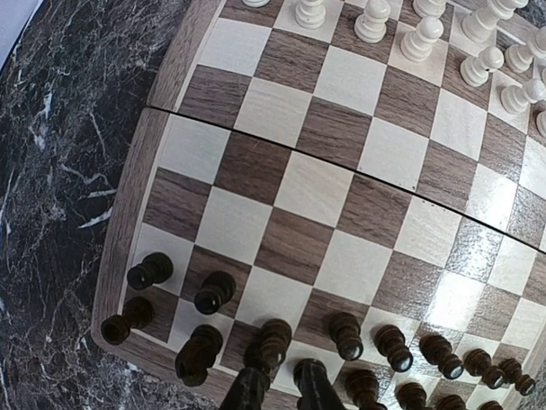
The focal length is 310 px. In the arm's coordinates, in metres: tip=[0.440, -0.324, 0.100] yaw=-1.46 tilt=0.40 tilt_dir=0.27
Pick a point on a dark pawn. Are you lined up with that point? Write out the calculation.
Dark pawn: at (136, 315)
Where the gripper would land: (287, 322)
Offset right in the image ≈ -0.073 m
Offset up in the image ≈ 0.005 m
Image right, in the arm's axes = (cos(yaw), sin(yaw)) = (cos(-1.46), sin(-1.46)) = (0.111, -0.994)
Image up, in the arm's axes = (-sin(yaw), cos(yaw)) = (0.994, 0.111)
Move = offset right × image right + offset up × image up = -0.073 × (0.111, -0.994) + 0.005 × (0.994, 0.111) = (-0.003, 0.073) m
New position = tip + move = (0.440, -0.324) + (-0.003, 0.073) = (0.437, -0.251) m
Distance to move = √((-0.003)² + 0.073²) = 0.073 m
Lined up (within 0.02 m)? 0.073 ≥ 0.02, so no
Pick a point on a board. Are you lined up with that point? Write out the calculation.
Board: at (336, 200)
Where the gripper would land: (287, 322)
Offset right in the image ≈ 0.024 m
Offset up in the image ≈ 0.059 m
Image right, in the arm's axes = (cos(yaw), sin(yaw)) = (cos(-1.46), sin(-1.46)) = (0.111, -0.994)
Image up, in the arm's axes = (-sin(yaw), cos(yaw)) = (0.994, 0.111)
Move = offset right × image right + offset up × image up = 0.024 × (0.111, -0.994) + 0.059 × (0.994, 0.111) = (0.061, -0.017) m
New position = tip + move = (0.440, -0.324) + (0.061, -0.017) = (0.501, -0.341) m
Distance to move = √(0.061² + (-0.017)²) = 0.063 m
Lined up (within 0.02 m)? 0.063 ≥ 0.02, so no
